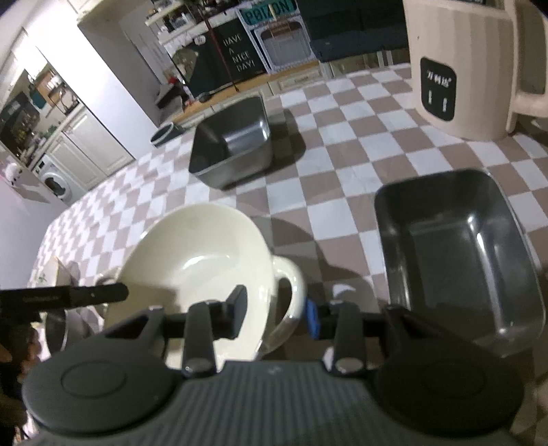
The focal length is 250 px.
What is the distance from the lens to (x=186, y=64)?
1.552 metres

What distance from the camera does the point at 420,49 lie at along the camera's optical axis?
17.9 centimetres

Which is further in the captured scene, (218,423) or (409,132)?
(409,132)

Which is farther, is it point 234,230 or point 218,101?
point 218,101

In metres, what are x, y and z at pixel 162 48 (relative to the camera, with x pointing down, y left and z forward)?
(-1.637, 0.981, 1.662)

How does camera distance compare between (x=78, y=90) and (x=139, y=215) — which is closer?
(x=139, y=215)

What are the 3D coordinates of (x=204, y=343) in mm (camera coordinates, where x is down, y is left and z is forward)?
(31, 19, 65)

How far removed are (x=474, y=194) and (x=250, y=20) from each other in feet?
5.880

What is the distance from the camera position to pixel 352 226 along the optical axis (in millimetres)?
216

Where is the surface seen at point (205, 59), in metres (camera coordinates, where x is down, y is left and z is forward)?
(-1.284, 0.506, 1.529)

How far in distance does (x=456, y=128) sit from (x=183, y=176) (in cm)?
36.9

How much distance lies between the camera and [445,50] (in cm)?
14.8

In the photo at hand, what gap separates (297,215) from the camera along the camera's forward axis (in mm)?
245

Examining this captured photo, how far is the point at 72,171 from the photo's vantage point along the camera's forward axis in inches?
83.35

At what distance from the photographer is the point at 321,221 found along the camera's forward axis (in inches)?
9.07

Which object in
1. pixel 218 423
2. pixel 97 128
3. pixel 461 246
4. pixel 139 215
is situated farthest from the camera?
pixel 97 128

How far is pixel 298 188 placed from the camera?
10.30 inches

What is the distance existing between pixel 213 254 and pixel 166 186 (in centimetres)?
21.0

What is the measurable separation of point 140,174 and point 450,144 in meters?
0.496

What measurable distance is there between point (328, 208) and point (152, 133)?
2.207 metres

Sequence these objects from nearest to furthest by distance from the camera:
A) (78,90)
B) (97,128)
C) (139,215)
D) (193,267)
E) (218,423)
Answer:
(218,423), (193,267), (139,215), (78,90), (97,128)

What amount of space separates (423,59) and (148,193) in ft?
1.400

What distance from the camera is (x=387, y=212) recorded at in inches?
6.99
